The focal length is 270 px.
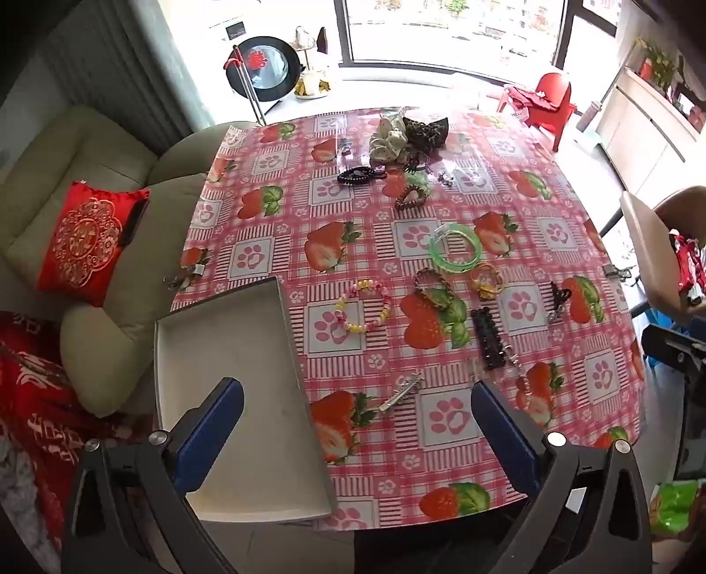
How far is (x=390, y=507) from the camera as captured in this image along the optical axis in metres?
0.246

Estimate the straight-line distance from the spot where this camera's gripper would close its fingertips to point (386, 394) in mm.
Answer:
190

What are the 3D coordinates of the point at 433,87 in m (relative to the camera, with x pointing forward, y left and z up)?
(1.712, -0.657, 1.810)

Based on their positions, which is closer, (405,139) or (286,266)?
(286,266)

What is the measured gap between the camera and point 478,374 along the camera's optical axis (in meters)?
0.299

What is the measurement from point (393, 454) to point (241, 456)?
0.187 m

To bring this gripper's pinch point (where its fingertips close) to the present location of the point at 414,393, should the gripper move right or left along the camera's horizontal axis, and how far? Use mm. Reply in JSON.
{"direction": "right", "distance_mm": 69}

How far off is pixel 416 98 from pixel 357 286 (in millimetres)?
2046

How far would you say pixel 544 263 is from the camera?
347 mm

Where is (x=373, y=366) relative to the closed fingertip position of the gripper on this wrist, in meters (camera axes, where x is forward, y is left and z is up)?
(0.187, -0.022, -0.042)

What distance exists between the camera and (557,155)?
124.7 centimetres

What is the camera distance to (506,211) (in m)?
0.392

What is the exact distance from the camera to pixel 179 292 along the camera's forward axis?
39.3cm

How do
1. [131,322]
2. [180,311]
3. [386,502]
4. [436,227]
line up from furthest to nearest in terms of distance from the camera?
1. [131,322]
2. [436,227]
3. [180,311]
4. [386,502]

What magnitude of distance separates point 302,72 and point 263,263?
209.6cm

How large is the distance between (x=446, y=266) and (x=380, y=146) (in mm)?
268

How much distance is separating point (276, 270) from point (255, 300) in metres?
0.058

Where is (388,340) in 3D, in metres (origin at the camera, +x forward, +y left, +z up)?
(0.329, -0.040, -0.047)

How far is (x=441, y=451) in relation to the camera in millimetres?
269

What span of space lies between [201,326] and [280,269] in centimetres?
14.6

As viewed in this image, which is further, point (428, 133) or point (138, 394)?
point (138, 394)

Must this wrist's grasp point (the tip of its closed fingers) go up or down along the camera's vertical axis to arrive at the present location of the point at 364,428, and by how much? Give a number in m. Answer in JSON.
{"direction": "down", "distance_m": 0.111}

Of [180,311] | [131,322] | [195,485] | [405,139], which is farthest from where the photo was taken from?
[131,322]

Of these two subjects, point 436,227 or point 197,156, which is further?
point 197,156

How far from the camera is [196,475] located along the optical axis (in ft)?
0.204

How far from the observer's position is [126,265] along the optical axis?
569 mm

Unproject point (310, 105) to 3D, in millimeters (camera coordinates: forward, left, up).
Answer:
(1689, 347, 1511)
